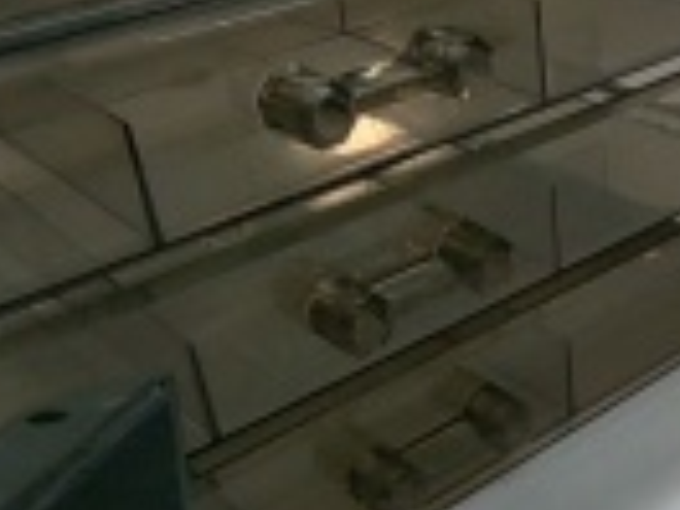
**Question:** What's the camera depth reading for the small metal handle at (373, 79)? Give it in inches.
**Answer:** 6.7 inches.

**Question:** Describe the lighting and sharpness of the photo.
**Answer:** Dim and blurry

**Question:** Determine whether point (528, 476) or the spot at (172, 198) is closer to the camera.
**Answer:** The spot at (172, 198).

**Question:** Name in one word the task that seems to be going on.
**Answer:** Unclear

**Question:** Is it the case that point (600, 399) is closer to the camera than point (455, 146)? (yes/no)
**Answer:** No.

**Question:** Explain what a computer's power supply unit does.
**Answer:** It converts mains electricity into the lower-voltage direct current that the computer's parts need.

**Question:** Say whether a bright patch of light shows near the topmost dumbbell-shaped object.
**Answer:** Yes, just beneath it

